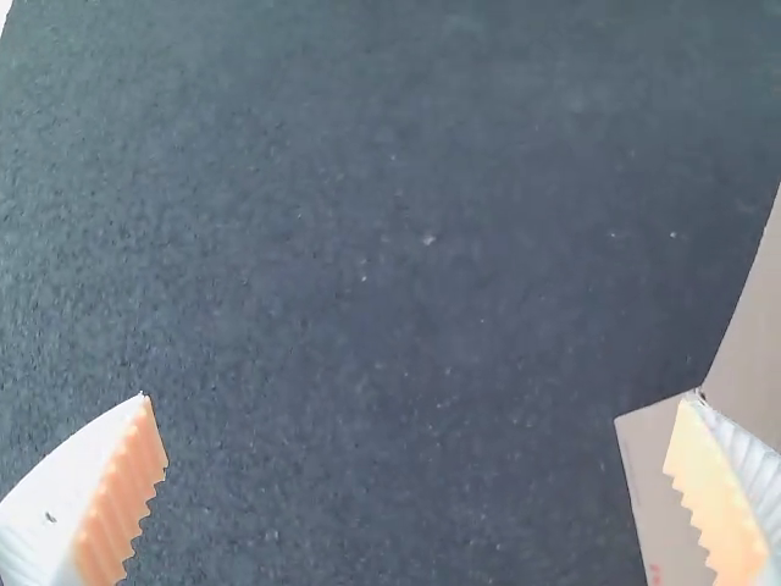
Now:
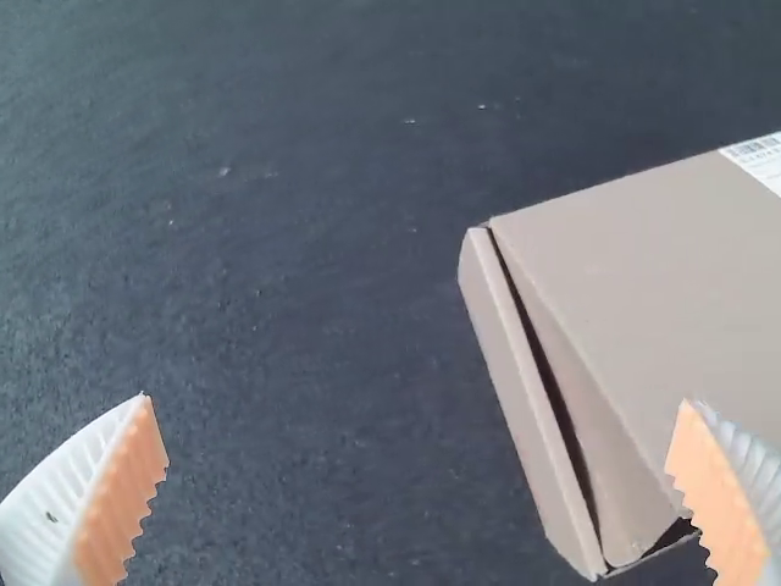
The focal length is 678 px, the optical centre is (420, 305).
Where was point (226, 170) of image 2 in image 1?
[431, 239]
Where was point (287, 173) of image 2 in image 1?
[492, 259]
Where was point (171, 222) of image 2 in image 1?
[364, 279]
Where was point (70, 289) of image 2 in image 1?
[232, 318]
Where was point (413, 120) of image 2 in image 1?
[614, 235]
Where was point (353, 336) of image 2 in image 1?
[533, 430]
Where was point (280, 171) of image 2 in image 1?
[485, 255]
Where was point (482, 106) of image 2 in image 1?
[673, 235]
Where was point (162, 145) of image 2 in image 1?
[363, 195]
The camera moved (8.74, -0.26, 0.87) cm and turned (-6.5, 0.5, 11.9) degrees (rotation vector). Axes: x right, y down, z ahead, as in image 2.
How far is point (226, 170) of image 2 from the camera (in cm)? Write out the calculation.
In image 1: (431, 239)
Lens distortion: too large to triangulate
Depth by eye ≈ 31.6 cm
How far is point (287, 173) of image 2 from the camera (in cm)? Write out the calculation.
In image 1: (492, 259)
Lens distortion: small
Without the rotation = (492, 259) rotated by (6.5, -0.5, -11.9) degrees = (468, 168)
Shift in x = 468 − 287 = 181 px
Pixels from centre = 468 − 420 = 48 px
Depth = (focal length × move right − pixels from centre × move ahead) / shift = (678 × 8.74 − 48 × 0.87) / 181 = (5925.72 − 41.76) / 181 = 5883.96 / 181 = 32.5 cm
